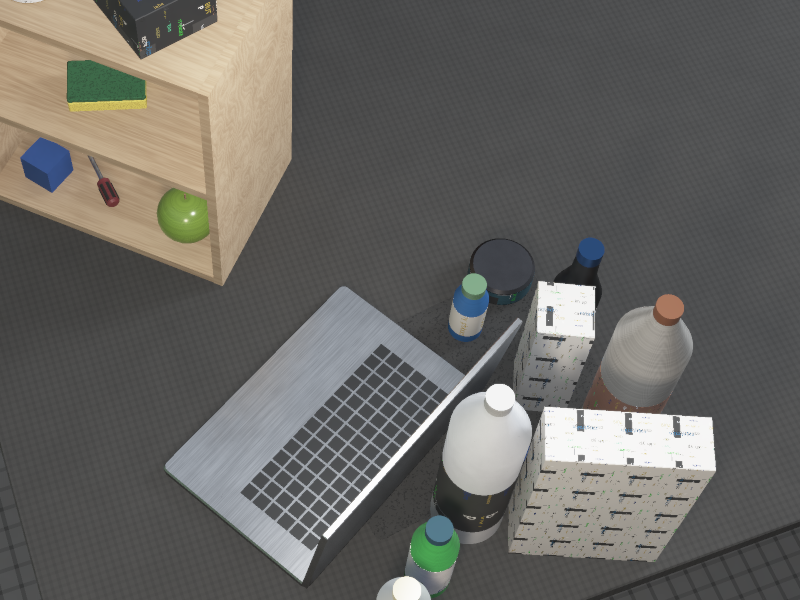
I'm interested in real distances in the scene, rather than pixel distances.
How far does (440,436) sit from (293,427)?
179mm

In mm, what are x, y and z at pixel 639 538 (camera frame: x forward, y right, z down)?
(1633, 273, 272)

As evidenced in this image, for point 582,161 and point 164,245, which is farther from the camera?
point 582,161

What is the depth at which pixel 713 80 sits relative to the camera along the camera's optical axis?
2068 millimetres

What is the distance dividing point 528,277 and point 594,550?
0.368 m

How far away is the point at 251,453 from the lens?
1721mm

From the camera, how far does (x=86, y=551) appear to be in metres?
1.660

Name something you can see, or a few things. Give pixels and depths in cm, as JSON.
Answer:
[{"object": "screwdriver", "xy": [105, 187], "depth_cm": 187.0}, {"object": "block", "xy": [47, 164], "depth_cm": 185.0}]

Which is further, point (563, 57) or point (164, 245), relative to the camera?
point (563, 57)

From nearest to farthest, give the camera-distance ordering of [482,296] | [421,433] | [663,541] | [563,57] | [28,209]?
[421,433]
[663,541]
[482,296]
[28,209]
[563,57]

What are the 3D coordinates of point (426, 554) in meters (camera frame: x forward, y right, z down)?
(1.557, 0.029, 0.276)

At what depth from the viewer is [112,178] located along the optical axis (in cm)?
189.9

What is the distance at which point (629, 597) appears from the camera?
2.517 meters

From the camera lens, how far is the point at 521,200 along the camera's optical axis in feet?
6.372

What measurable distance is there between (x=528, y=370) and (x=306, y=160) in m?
0.467

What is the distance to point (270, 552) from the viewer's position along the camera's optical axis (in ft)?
5.452

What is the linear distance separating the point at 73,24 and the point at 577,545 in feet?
2.666

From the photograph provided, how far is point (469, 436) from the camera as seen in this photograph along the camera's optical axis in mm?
1485
